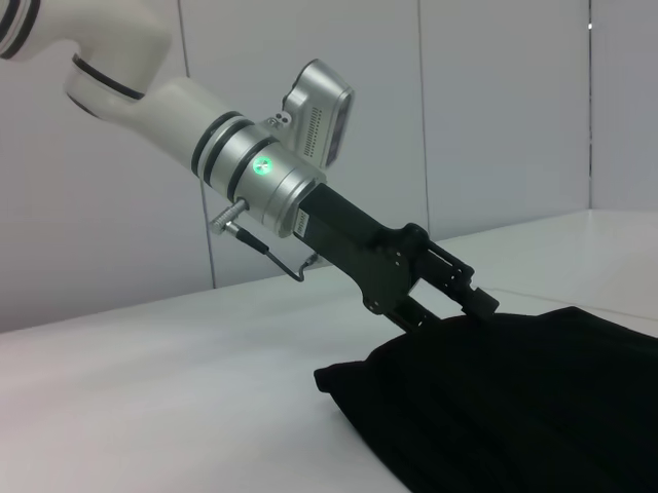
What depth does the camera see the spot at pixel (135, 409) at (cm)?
47.3 cm

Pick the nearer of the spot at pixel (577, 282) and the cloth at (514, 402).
The cloth at (514, 402)

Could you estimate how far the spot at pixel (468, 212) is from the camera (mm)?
1139 mm

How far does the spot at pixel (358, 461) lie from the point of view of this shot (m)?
0.365 m

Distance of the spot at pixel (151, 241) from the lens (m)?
0.860 m

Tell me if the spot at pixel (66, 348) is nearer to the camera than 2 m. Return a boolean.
True

